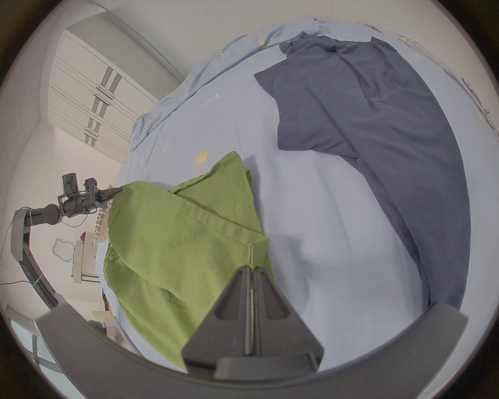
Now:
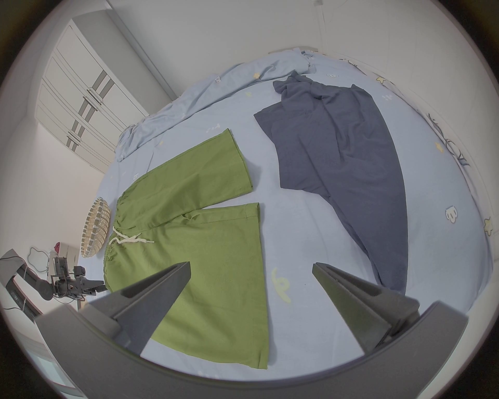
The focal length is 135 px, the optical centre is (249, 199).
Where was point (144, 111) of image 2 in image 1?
[156, 100]
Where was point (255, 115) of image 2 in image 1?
[255, 75]
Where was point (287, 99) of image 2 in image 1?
[293, 54]
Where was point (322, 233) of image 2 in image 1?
[344, 220]
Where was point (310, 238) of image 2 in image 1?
[323, 227]
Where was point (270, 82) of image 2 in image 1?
[277, 46]
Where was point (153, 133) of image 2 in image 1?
[160, 117]
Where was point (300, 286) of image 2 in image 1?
[298, 306]
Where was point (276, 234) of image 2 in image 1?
[269, 219]
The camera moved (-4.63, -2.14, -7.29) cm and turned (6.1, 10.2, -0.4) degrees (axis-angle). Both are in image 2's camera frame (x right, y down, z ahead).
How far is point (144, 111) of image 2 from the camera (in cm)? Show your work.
In image 1: (156, 100)
Lens distortion: too large to triangulate
Depth by eye ≈ 89.8 cm
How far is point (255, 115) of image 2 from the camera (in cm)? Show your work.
In image 1: (255, 75)
Lens distortion: too large to triangulate
Depth by eye ≈ 35.4 cm
